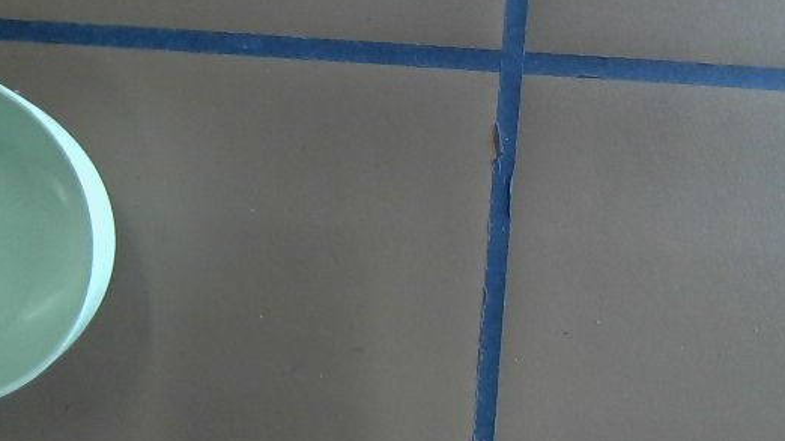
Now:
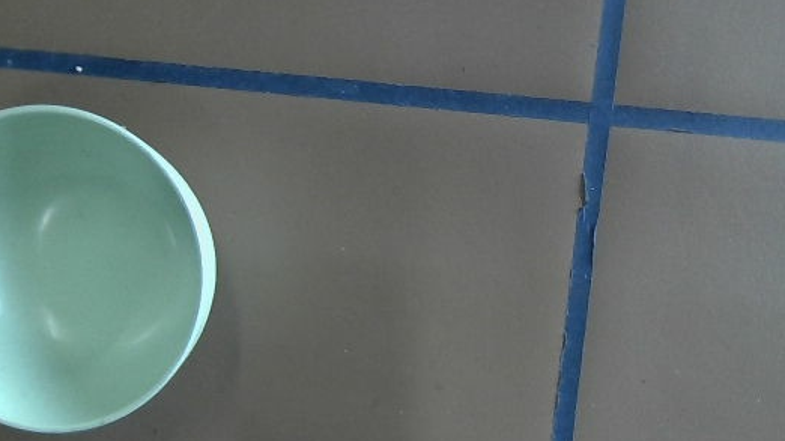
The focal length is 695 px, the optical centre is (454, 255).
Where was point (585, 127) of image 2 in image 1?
[497, 75]
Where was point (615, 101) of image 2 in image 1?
[526, 48]
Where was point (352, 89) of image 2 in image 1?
[254, 43]
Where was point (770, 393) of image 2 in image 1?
[693, 340]
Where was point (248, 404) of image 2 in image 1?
[162, 375]
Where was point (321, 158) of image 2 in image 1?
[225, 117]
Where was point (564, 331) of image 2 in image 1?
[484, 286]
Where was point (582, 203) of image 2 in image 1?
[497, 155]
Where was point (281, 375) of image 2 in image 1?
[195, 344]
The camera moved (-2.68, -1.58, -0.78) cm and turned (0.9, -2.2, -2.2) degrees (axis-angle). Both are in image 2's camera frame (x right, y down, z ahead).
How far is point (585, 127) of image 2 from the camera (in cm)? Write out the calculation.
Match in image 1: (497, 75)
Lens distortion: small
With the camera's turn undone = (497, 75) rotated by (-0.9, 2.2, 2.2) degrees = (530, 88)
Shift in x = 530 − 585 = -55 px
Pixels from centre = 530 − 454 = 76 px
Depth = (focal length × move right − pixels from centre × move ahead) ÷ shift = (695 × (-2.68) − 76 × (-0.78)) ÷ (-55) = (-1862.6 − (-59.28)) ÷ (-55) = -1803.32 ÷ (-55) = 32.8 cm
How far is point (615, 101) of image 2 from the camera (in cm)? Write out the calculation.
Match in image 1: (526, 48)
Lens distortion: small
With the camera's turn undone = (526, 48) rotated by (-0.9, 2.2, 2.2) degrees = (560, 62)
Shift in x = 560 − 615 = -55 px
Pixels from centre = 560 − 454 = 106 px
Depth = (focal length × move right − pixels from centre × move ahead) ÷ shift = (695 × (-2.68) − 106 × (-0.78)) ÷ (-55) = (-1862.6 − (-82.68)) ÷ (-55) = -1779.92 ÷ (-55) = 32.4 cm
